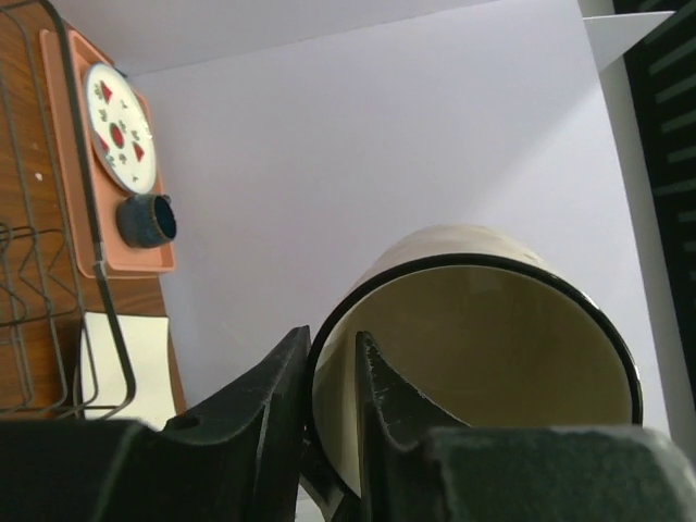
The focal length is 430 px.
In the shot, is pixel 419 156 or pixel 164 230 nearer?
pixel 164 230

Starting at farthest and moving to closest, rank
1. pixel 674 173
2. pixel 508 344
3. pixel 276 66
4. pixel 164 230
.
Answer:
pixel 674 173 → pixel 276 66 → pixel 164 230 → pixel 508 344

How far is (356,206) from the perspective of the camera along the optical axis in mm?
850

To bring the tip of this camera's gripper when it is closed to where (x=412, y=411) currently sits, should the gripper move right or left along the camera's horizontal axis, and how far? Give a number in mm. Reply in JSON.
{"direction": "right", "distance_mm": 19}

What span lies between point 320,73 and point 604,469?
2.995 ft

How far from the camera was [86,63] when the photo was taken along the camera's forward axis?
62.6cm

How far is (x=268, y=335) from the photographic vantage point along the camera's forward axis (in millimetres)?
852

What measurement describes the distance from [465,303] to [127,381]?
39.6cm

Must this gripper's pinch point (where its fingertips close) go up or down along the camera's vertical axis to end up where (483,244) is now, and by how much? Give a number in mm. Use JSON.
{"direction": "up", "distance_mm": 30}

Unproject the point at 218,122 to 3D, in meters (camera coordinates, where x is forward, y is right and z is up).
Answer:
(0.847, -0.275, 0.285)

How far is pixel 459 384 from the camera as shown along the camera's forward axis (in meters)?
0.172

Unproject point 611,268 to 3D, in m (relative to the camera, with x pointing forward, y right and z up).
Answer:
(0.853, 0.521, -0.007)

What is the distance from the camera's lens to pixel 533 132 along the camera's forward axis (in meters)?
0.848

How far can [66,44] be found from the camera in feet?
1.393

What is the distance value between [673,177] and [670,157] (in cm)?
9.1

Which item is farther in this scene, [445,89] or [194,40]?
[445,89]

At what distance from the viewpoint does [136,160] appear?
2.391 ft

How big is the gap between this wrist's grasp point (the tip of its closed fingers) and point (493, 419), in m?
0.071

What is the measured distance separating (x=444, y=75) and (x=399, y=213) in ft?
0.959

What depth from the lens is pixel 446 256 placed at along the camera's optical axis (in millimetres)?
108

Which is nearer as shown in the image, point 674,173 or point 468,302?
point 468,302

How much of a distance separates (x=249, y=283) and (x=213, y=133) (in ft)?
1.016

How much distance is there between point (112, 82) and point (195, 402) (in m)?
0.604

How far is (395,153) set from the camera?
84.9cm

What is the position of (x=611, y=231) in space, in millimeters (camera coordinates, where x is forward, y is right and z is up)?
(851, 520, 68)

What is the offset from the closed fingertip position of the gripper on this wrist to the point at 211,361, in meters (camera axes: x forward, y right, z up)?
(0.702, -0.281, -0.171)

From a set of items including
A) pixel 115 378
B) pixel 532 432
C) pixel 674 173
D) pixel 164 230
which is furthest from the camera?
pixel 674 173
